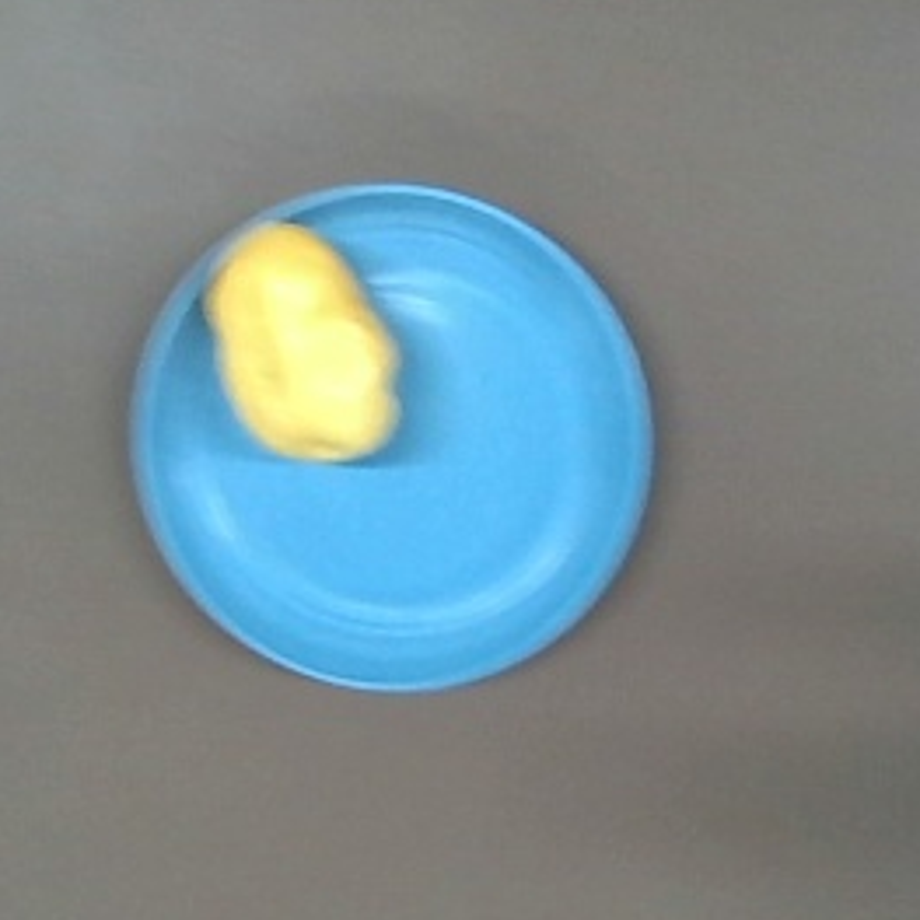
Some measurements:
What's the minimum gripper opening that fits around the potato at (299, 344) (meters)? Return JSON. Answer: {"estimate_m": 0.063}
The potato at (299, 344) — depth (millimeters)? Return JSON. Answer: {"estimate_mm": 490}
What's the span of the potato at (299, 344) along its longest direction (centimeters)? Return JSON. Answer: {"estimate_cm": 9.2}
